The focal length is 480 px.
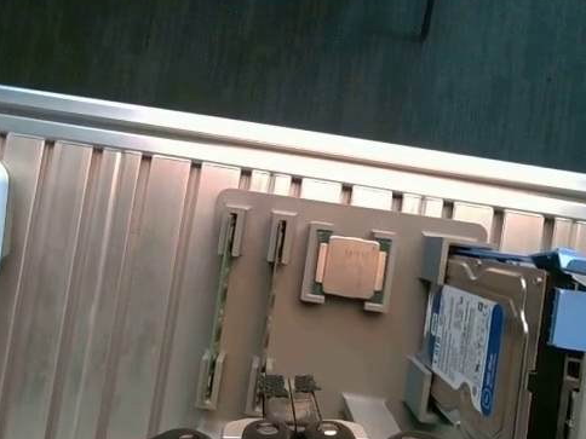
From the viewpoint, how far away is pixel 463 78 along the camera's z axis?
49.44 inches

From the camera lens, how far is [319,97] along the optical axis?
1231 mm

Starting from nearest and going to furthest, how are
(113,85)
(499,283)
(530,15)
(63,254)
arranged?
(499,283)
(63,254)
(113,85)
(530,15)

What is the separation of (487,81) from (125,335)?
3.895 ft

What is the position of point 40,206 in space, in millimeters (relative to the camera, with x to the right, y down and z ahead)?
(-200, -10, 365)

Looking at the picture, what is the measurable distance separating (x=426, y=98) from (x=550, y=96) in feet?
1.08

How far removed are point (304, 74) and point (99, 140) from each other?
93.5 centimetres

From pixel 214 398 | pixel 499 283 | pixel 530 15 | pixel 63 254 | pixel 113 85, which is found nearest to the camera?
pixel 499 283

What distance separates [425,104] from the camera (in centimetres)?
124.7

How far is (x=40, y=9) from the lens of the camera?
3.919ft

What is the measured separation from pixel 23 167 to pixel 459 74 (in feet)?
3.78

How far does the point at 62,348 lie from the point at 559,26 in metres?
1.42

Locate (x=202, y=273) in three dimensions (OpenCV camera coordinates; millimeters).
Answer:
(-70, 42, 368)

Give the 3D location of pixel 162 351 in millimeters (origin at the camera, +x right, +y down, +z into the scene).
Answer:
(-101, 102, 367)

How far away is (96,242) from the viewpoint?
36.7 centimetres

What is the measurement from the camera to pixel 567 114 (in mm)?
1271

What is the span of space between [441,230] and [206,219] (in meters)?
0.18

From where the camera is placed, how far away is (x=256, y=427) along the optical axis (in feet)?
0.36

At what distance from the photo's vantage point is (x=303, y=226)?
1.204 ft

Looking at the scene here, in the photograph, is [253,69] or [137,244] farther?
[253,69]

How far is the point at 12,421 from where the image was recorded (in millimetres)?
362
